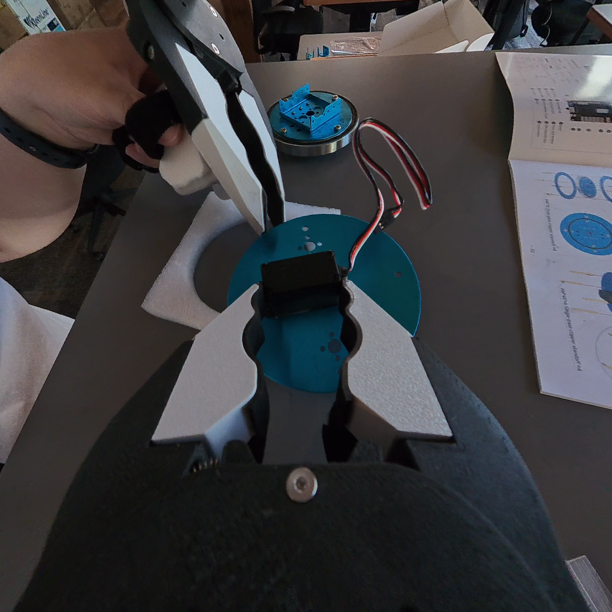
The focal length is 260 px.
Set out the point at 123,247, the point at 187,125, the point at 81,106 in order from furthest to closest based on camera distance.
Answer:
1. the point at 123,247
2. the point at 81,106
3. the point at 187,125

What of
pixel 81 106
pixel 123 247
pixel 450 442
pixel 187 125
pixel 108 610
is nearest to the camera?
pixel 108 610

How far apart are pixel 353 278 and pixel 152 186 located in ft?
0.73

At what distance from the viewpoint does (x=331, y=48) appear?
133.1 cm

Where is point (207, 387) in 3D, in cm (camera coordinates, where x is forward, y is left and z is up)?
(7.5, 2.9, -2.4)

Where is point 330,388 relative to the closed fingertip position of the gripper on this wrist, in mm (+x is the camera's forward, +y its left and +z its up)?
(-16, -15, -57)

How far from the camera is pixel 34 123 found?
17.8 centimetres

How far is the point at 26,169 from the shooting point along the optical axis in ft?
0.66

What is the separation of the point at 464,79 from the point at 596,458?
377 millimetres

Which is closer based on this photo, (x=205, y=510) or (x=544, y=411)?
(x=205, y=510)

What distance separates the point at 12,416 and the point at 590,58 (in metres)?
0.65

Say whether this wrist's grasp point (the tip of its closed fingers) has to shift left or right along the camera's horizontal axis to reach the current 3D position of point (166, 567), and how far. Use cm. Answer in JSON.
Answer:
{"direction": "left", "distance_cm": 2.0}

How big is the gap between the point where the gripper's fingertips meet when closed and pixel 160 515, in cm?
12.1

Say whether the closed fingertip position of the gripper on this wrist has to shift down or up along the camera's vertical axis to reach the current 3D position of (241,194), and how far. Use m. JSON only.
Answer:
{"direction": "up", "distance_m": 0.052}

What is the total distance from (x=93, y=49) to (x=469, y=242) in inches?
10.98

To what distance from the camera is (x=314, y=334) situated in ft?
0.48

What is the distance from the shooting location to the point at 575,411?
145 mm

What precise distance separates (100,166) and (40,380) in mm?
1386

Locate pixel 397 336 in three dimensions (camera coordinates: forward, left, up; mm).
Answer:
(94, -34, -11)

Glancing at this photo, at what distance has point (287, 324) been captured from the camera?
151 mm

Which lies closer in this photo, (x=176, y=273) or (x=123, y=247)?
(x=176, y=273)

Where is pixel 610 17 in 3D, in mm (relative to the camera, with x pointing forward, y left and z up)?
(1176, -1397, 1321)

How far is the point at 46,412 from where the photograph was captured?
162 mm

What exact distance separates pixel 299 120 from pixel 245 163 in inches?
5.39

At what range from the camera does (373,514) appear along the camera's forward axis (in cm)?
4.6

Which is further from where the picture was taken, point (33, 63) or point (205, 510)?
point (33, 63)

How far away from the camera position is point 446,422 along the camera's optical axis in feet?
0.21
